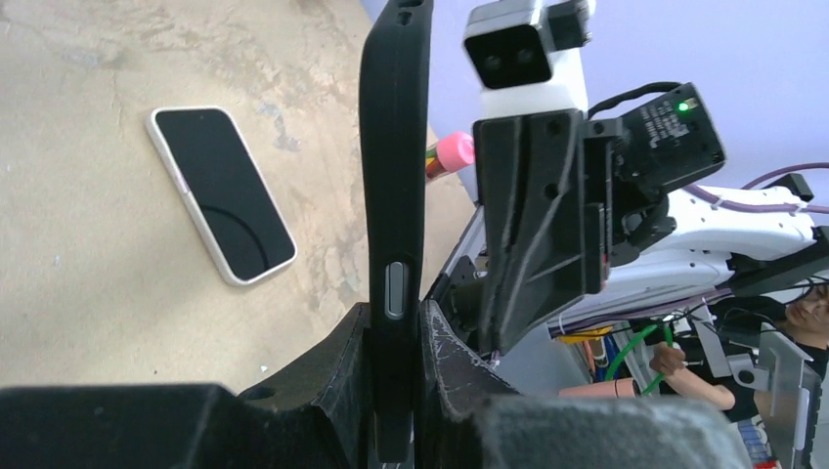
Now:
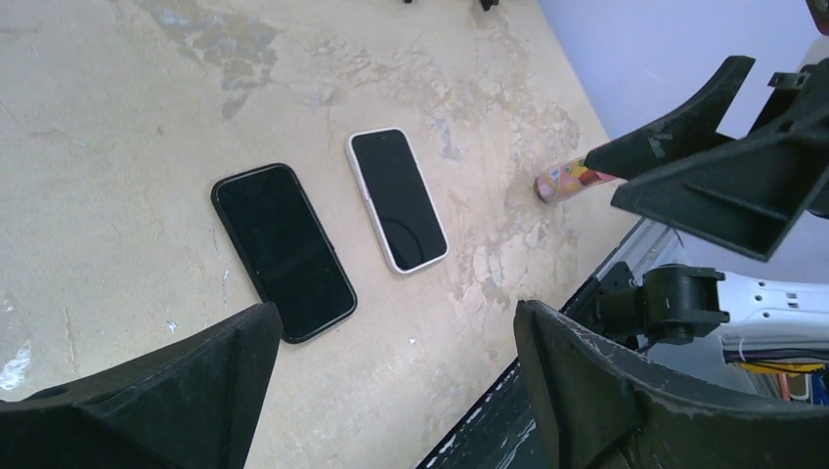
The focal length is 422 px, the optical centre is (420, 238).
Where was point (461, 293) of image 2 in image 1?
[317, 303]
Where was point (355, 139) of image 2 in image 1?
[160, 115]
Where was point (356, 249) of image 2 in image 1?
[174, 259]
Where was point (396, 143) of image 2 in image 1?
[219, 125]
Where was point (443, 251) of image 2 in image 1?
[290, 255]
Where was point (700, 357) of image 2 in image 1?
[533, 337]
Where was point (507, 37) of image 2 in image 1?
[335, 29]
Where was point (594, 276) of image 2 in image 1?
[444, 271]
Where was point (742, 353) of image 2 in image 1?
[562, 327]
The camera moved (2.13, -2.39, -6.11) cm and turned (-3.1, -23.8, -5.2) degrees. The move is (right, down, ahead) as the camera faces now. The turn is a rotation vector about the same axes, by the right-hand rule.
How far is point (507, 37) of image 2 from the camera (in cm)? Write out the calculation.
Match in image 1: (335, 29)
Lens distortion: small
With the camera's turn undone = (335, 29) rotated by (3.1, 23.8, 5.2) degrees = (534, -2)
Disparity in y = -2 - 37 = -39 px
Pixels from centre = -2 - 238 = -240 px
Depth = (focal length × move down - pixels from centre × move ahead) / disparity = (422 × (-2.39) - (-240) × (-6.11)) / (-39) = (-1008.58 - 1466.4) / (-39) = -2474.98 / (-39) = 63.5 cm
